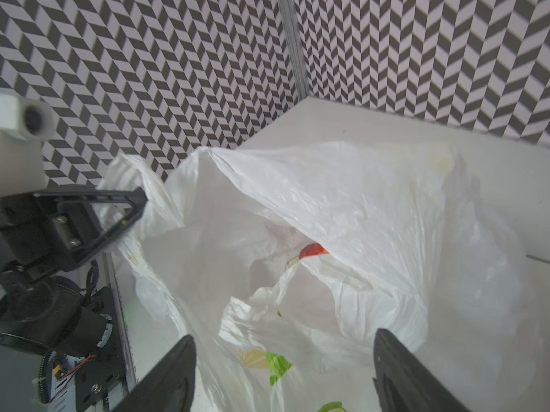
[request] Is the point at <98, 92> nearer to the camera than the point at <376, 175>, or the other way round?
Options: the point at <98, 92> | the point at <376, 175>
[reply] the point at <376, 175>
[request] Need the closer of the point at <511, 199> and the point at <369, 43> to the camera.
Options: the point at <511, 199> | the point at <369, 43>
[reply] the point at <511, 199>
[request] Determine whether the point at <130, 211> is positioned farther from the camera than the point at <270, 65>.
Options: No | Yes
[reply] No
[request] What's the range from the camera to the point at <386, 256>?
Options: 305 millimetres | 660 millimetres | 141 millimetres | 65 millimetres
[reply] 141 millimetres
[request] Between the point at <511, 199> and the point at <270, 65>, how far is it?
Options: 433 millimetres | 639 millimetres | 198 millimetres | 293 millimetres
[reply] 639 millimetres
